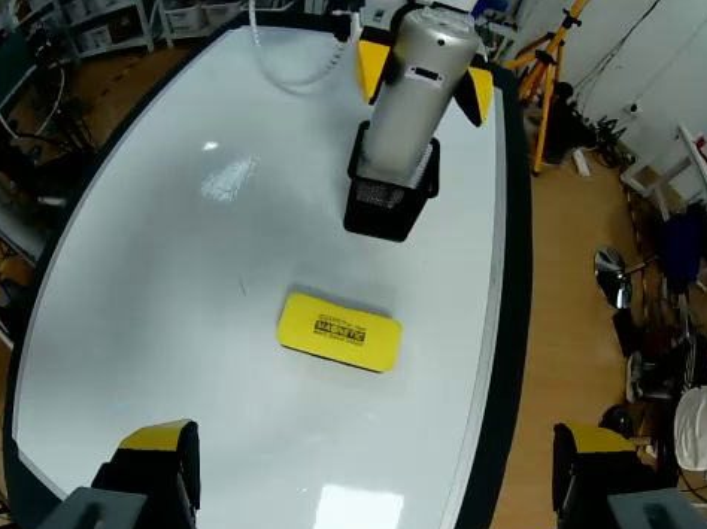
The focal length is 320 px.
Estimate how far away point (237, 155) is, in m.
0.35
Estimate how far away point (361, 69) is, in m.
0.15
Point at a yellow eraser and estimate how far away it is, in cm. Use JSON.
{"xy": [319, 328], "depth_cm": 27.5}
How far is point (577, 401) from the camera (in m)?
1.18
